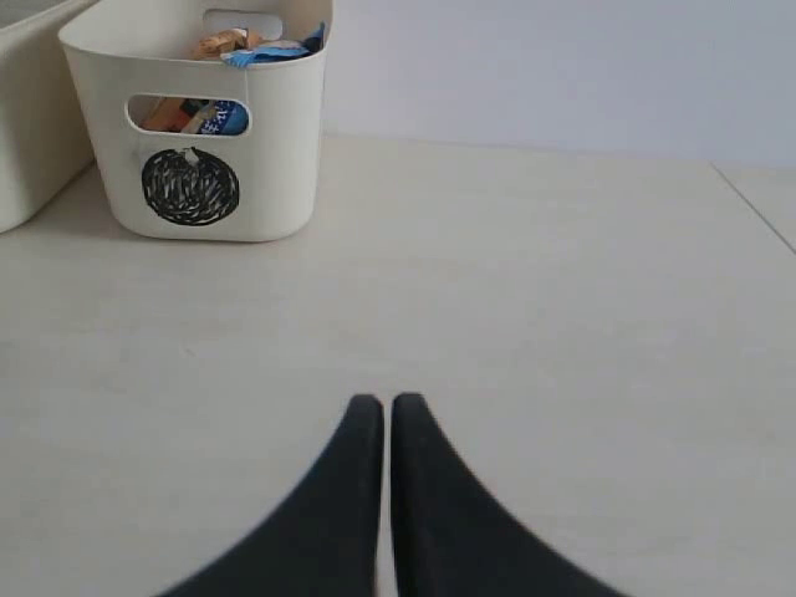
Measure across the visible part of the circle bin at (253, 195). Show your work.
Real span ~ 15.6 cm
Edges: (86, 120), (320, 120)
Span in the image = 320 - 86 = 234 px
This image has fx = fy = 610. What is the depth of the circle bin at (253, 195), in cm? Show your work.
Depth = focal length * real span / span in the image = 610 * 15.6 / 234 = 40.7 cm
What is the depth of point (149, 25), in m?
0.552
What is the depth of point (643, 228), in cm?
54.5
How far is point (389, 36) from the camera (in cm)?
60.0
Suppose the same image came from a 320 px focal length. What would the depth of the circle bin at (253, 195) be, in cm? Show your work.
Depth = focal length * real span / span in the image = 320 * 15.6 / 234 = 21.3 cm
